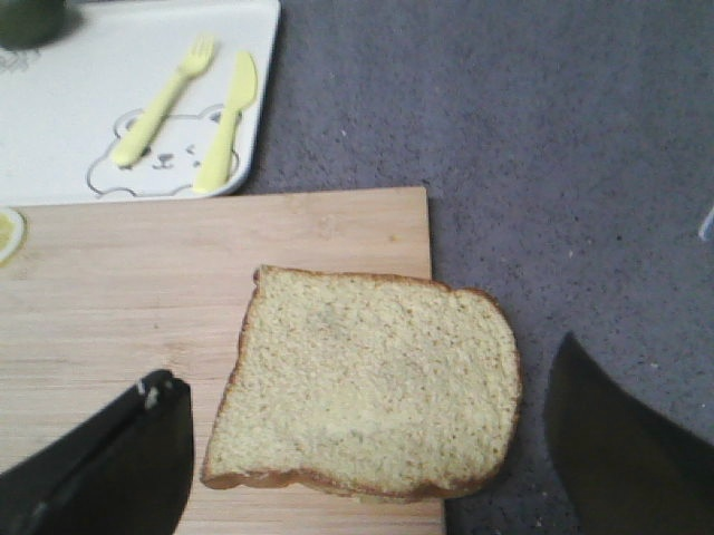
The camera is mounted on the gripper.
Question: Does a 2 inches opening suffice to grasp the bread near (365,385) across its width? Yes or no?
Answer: no

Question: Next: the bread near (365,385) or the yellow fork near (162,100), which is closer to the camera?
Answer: The bread.

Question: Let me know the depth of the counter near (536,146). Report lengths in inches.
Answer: Depth: 15 inches.

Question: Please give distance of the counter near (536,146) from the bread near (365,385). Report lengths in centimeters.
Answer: 22 centimeters or so.

